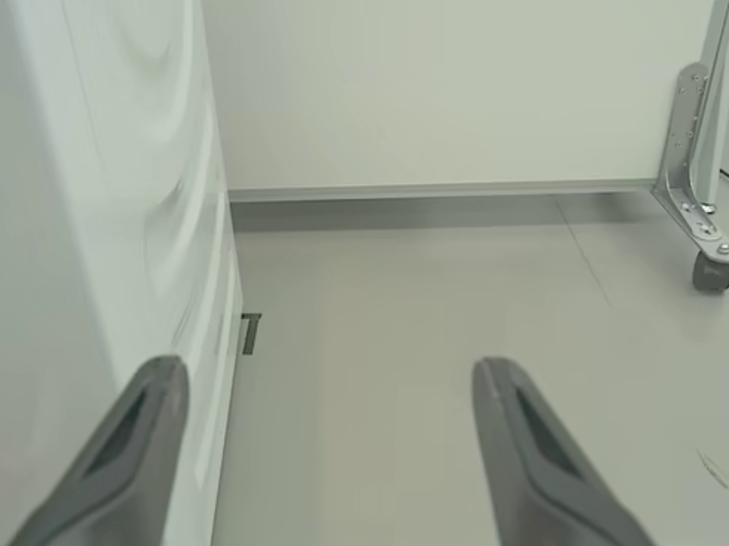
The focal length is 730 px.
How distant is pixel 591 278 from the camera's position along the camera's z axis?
960 millimetres

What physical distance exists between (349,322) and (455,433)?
224 millimetres

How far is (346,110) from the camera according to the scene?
3.072 feet

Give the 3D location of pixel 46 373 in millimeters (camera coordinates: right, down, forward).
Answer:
(-164, 51, 356)

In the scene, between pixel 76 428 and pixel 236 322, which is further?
pixel 236 322

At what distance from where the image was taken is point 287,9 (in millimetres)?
875

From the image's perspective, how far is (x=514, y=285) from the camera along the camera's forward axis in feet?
3.101

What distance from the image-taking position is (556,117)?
0.954 meters

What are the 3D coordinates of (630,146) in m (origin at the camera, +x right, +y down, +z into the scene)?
(0.334, -0.158, 0.978)

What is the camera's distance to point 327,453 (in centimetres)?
68.6

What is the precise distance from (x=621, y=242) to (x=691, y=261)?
92 mm

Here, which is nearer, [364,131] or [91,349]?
[91,349]

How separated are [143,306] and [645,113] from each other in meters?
0.747

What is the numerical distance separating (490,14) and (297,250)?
1.271 feet

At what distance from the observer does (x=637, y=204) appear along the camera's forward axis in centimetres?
113.9

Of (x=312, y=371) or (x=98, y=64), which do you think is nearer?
(x=98, y=64)

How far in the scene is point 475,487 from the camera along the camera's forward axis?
25.54 inches

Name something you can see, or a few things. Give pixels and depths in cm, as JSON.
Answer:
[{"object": "caster", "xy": [710, 270], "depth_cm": 89.7}]
